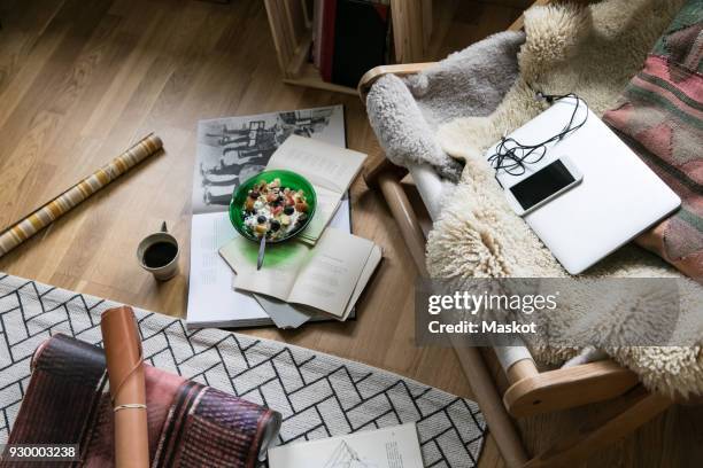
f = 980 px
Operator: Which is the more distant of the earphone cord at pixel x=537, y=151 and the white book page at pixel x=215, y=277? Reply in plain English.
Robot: It's the white book page.
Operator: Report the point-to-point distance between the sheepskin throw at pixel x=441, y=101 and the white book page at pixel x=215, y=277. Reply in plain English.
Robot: Approximately 66 centimetres.
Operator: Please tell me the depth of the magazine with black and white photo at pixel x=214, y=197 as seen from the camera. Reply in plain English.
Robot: The magazine with black and white photo at pixel x=214, y=197 sits about 238 centimetres away.
